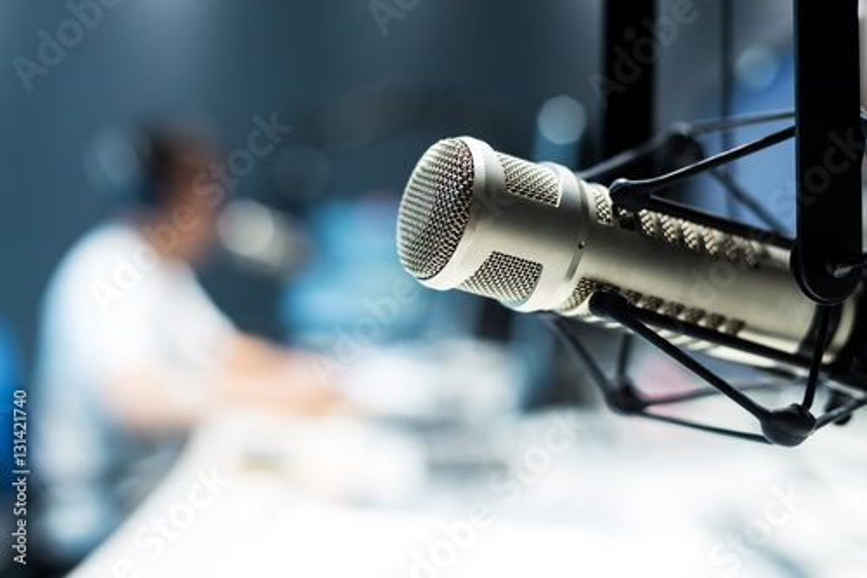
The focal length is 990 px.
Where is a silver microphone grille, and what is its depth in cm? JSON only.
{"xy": [451, 216], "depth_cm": 34.9}
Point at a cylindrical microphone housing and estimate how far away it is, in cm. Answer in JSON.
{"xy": [592, 252], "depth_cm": 36.1}
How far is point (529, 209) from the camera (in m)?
0.352
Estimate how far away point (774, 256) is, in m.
0.389
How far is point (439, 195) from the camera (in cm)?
35.4
